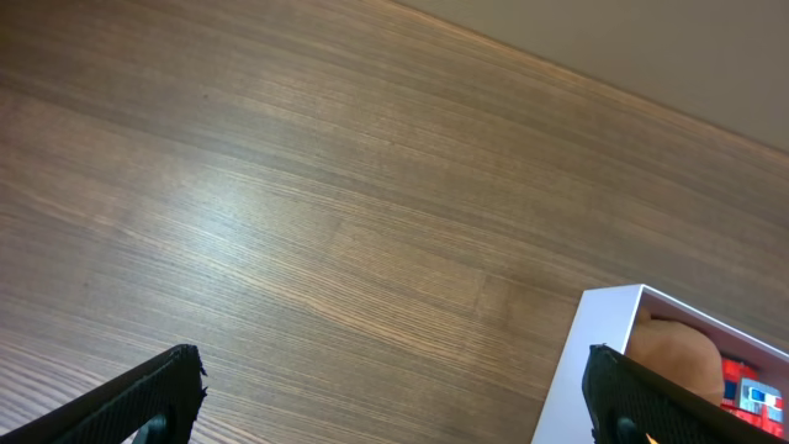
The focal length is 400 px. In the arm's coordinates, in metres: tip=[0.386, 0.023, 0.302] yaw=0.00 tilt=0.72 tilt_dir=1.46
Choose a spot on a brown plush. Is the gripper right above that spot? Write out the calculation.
Brown plush: at (670, 347)
Spot straight below the gripper: (362, 336)
Error right in the picture ≈ 0.266 m
Error up in the picture ≈ -0.007 m
Picture right, in the arm's axes = (cos(yaw), sin(yaw)) = (cos(0.00), sin(0.00)) = (1.000, 0.000)
Picture up, in the arm's axes = (-sin(yaw), cos(yaw)) = (0.000, 1.000)
Move = error right * picture right + error up * picture up = 0.266 * (1.000, 0.000) + (-0.007) * (0.000, 1.000) = (0.266, -0.007) m
Target = tip + move = (0.386, 0.023) + (0.266, -0.007) = (0.652, 0.016) m
Length of the move = sqrt(0.266^2 + (-0.007)^2) = 0.266 m
Lined up (within 0.02 m)? 0.266 >= 0.02, so no
